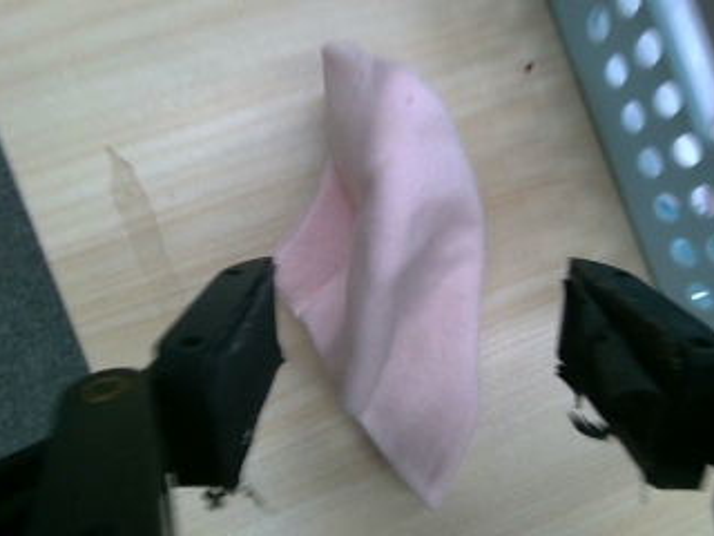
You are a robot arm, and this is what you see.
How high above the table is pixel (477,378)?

0.0 inches

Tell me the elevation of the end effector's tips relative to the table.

2.0 inches

